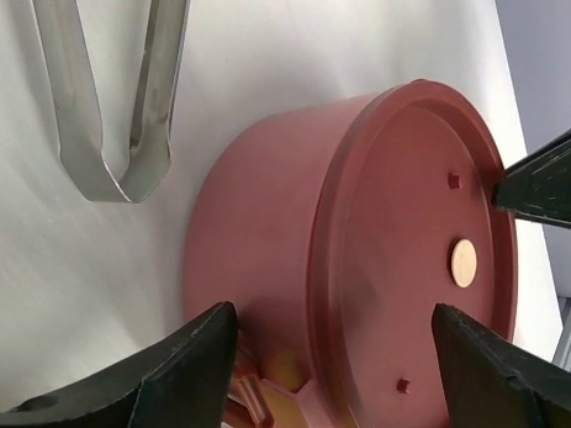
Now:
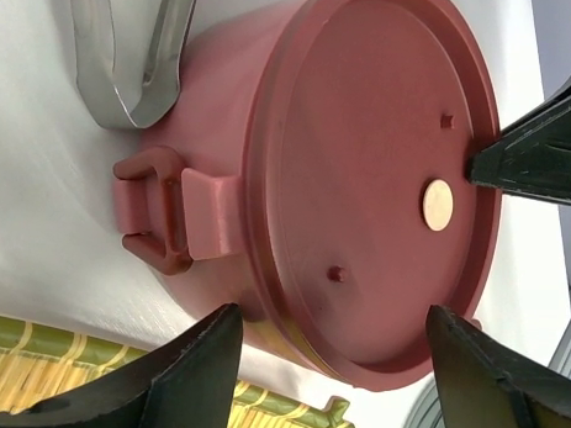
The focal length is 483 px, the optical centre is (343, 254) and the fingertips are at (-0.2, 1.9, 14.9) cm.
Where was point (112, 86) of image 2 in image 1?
[102, 162]
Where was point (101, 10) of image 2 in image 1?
[85, 87]
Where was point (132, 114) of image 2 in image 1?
[123, 186]
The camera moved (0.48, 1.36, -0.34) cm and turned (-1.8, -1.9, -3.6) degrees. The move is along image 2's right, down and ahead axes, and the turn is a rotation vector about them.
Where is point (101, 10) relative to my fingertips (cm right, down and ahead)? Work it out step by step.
Match in image 1: (85, 87)
Lens distortion: small
With the camera's turn undone = (85, 87) rotated by (1.8, 1.9, 3.6) degrees = (114, 57)
Parallax in y = 57 − 10 = 47 px
Pixels from centre = 57 − 254 = -197 px
Depth = (focal length × move down − pixels from centre × move ahead) / parallax = (483 × 1.36 − (-197) × (-0.34)) / 47 = (656.88 − 66.98) / 47 = 589.9 / 47 = 12.6 cm
Right of the camera ≈ -6.4 cm
Down from the camera ≈ -6.5 cm
From the fingertips = (right, down, depth) − fingertips = (-6.4, -6.5, 12.6) − (-0.2, 1.9, 14.9) = (-6.2, -8.4, -2.3) cm
Between the fingers? no
